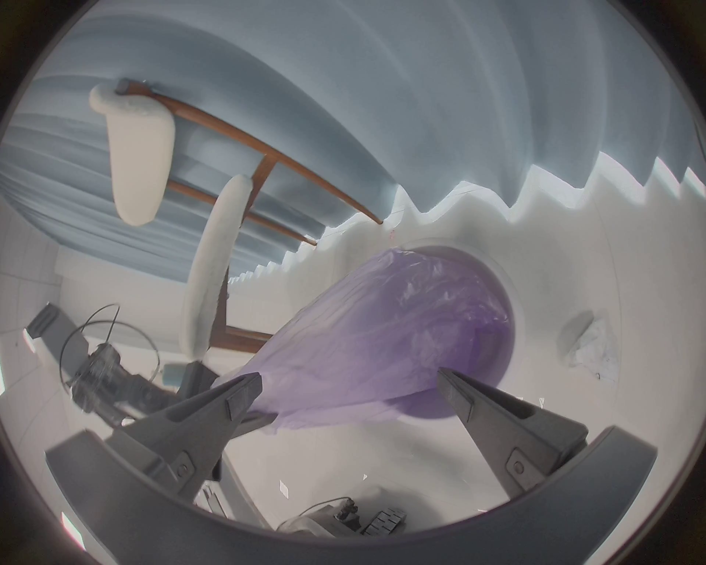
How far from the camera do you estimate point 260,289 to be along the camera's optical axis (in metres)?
1.081

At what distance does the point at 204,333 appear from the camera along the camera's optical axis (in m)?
0.207

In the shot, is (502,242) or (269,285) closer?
(502,242)

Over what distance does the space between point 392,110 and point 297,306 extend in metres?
0.739

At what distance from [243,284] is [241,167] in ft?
3.606

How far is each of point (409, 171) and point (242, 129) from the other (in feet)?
1.096

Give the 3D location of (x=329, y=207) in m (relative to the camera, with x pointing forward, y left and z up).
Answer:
(0.601, 0.075, 0.248)

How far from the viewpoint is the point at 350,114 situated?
241 mm

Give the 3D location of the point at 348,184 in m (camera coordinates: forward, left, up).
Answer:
(0.418, 0.009, 0.231)

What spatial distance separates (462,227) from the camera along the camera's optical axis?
0.417 metres

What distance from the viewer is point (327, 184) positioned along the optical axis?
1.315 feet

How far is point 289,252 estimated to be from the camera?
93.1 cm

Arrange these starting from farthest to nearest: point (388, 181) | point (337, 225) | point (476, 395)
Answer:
point (337, 225) → point (388, 181) → point (476, 395)

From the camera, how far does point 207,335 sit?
0.692 feet

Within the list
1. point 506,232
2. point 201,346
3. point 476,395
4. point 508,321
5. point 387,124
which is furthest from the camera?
point 506,232

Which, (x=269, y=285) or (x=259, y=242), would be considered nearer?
(x=259, y=242)

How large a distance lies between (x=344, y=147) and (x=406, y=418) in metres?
0.489

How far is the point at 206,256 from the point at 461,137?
50.2 centimetres

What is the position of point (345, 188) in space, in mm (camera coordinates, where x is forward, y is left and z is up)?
(424, 14, 223)

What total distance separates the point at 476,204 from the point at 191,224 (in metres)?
0.979

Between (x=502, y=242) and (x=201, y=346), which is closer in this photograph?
(x=201, y=346)

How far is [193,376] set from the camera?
132mm

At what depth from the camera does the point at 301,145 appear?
0.316m
